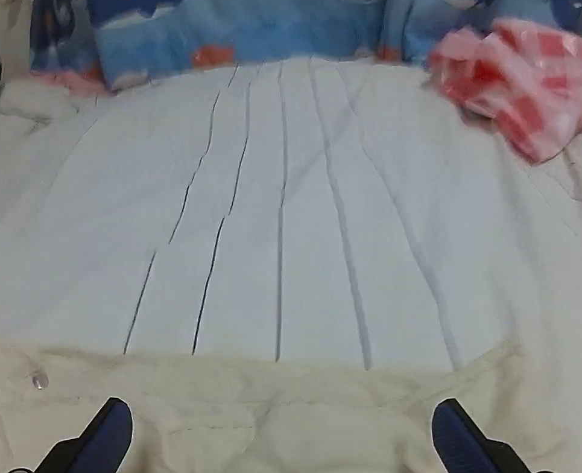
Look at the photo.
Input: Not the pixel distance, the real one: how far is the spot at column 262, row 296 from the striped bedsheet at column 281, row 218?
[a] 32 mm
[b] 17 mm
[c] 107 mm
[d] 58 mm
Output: c
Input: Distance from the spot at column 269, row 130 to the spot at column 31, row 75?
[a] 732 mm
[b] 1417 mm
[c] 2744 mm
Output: a
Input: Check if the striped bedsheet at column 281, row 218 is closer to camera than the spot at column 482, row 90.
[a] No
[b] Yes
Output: b
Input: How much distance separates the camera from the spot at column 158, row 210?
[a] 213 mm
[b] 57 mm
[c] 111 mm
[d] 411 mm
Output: d
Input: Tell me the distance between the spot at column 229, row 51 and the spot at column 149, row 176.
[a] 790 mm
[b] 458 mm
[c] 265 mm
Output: b
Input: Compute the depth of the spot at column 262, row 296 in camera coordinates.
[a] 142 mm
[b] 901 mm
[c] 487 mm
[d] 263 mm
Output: d
